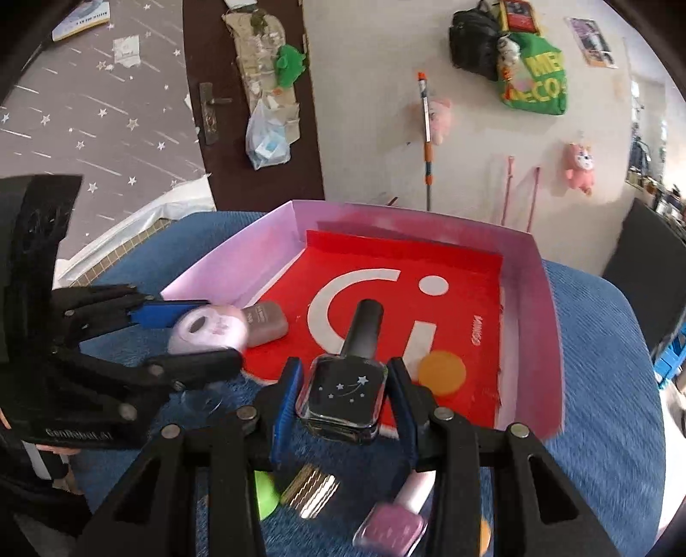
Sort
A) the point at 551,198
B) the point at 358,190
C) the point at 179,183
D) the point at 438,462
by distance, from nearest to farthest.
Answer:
the point at 438,462 < the point at 179,183 < the point at 551,198 < the point at 358,190

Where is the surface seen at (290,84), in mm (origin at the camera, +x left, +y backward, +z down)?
(242, -898, -977)

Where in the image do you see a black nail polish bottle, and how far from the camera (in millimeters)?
(343, 392), 100 millimeters

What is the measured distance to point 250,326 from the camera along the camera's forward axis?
0.23 metres

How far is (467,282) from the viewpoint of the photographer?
0.888 ft

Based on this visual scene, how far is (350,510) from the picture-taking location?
125 millimetres

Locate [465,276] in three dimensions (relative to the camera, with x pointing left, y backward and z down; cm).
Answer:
(-14.0, -27.9, -2.4)

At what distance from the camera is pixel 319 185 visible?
1.51 metres

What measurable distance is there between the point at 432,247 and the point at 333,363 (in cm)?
22.6

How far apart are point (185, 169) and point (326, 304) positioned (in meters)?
0.75

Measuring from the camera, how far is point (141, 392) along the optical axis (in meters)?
0.08

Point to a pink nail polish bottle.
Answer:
(392,525)

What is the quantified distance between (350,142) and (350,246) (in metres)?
1.24

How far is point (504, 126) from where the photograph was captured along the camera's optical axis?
851mm

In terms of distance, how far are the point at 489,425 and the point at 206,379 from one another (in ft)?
0.61

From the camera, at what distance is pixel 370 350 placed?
0.406 ft

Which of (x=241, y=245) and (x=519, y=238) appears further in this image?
(x=241, y=245)

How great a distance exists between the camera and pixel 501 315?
0.23 m

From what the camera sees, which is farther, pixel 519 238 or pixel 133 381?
pixel 519 238
